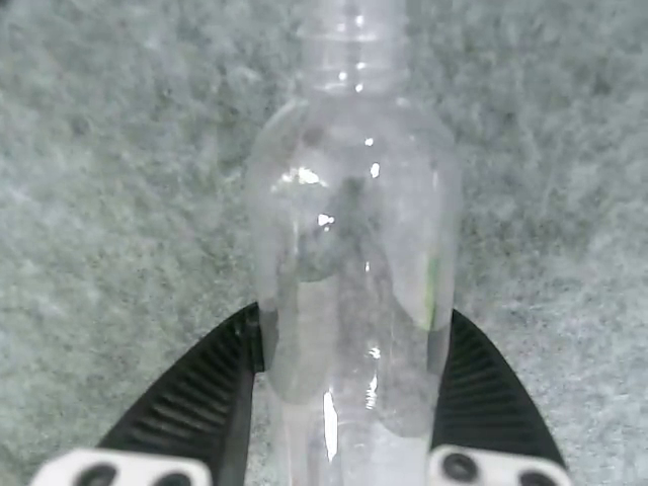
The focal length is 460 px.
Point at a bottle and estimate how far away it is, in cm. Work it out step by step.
Location: (354, 189)
Opposite edges: (254, 243), (456, 243)
Apparent size = 456 - 254 = 202 px
Real size: about 5.2 cm
Depth = focal length * real size / apparent size = 460 * 5.2 / 202 = 11.8 cm
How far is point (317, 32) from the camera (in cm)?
9.9
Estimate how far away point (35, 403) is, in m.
0.142
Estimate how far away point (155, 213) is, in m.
0.117
